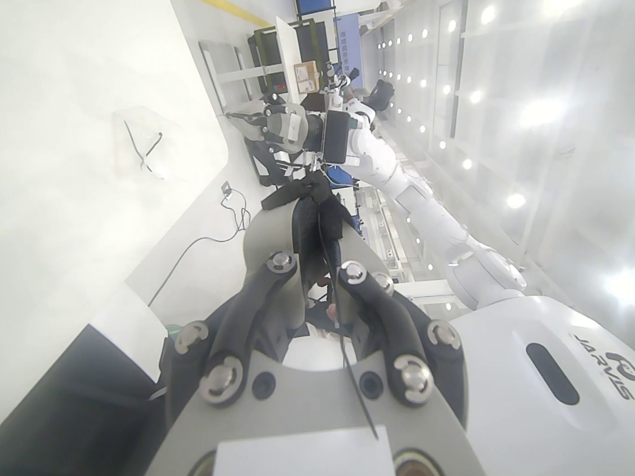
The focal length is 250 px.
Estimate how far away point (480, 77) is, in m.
4.391
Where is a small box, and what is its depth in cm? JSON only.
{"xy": [306, 73], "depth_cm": 207.2}
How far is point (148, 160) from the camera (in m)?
0.391
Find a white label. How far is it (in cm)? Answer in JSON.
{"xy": [339, 467], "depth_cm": 4.8}
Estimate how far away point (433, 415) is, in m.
0.055
